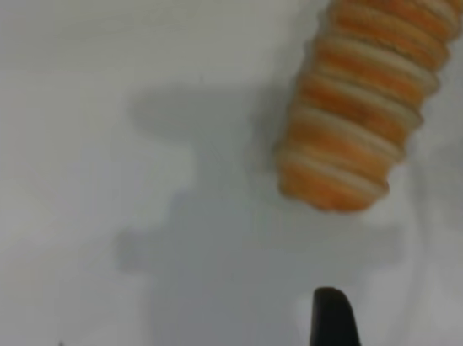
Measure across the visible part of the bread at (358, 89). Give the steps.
Actual span: about 6.4 cm
Endpoints: (301, 66), (421, 115)
Apparent span = sqrt((421 - 301)^2 + (115 - 66)^2) = 130 px
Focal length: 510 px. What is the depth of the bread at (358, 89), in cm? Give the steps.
Depth = focal length * actual span / apparent span = 510 * 6.4 / 130 = 25.1 cm
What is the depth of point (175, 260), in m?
0.292
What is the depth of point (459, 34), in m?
0.259
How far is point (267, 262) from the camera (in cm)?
29.3
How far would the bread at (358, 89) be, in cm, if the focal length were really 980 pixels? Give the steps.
Depth = focal length * actual span / apparent span = 980 * 6.4 / 130 = 48.2 cm
